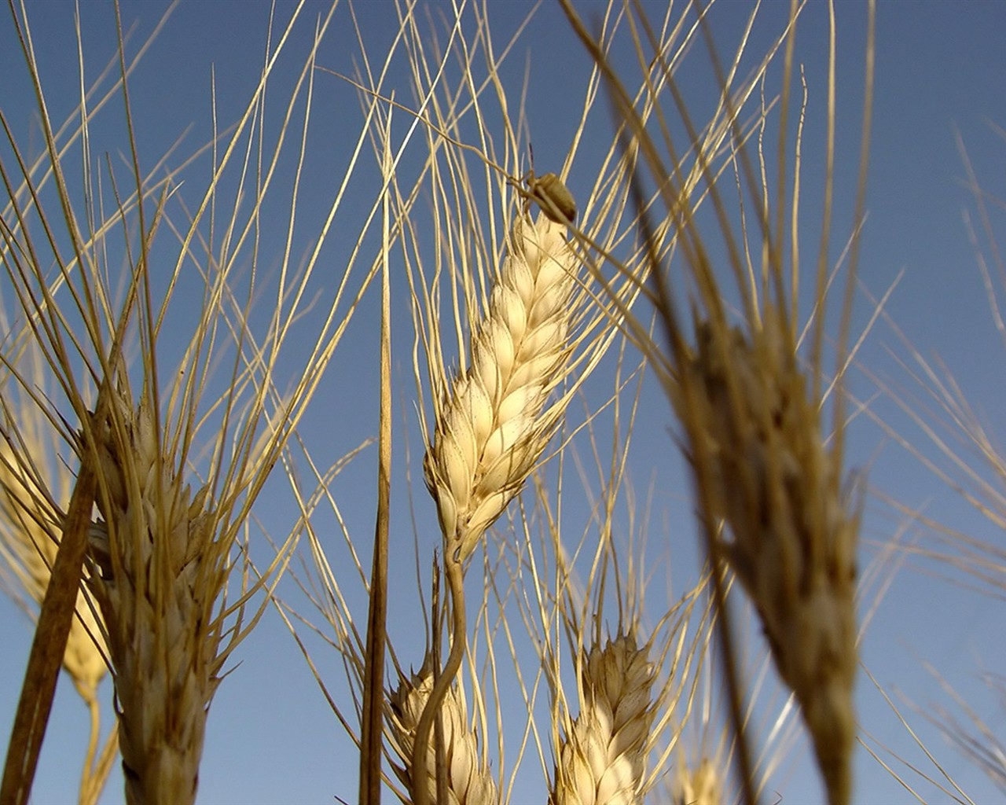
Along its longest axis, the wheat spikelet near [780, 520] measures 6.5 centimeters.
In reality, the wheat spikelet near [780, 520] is 1.7 centimeters wide.
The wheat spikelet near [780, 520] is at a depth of 20.0 centimeters.
